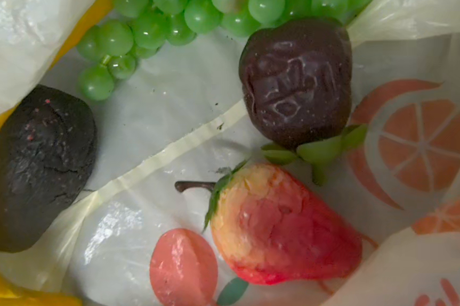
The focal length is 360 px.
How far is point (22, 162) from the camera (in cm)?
17.4
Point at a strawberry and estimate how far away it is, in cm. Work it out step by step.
Pixel: (280, 237)
Edge pixels: (229, 265), (303, 184)
Size in the image = √((303 − 229)² + (265 − 184)²) = 110 px
Real size ≈ 4.5 cm
Depth = focal length × real size / size in the image = 360 × 4.5 / 110 = 14.7 cm
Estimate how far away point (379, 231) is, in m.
0.179
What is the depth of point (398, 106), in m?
0.189
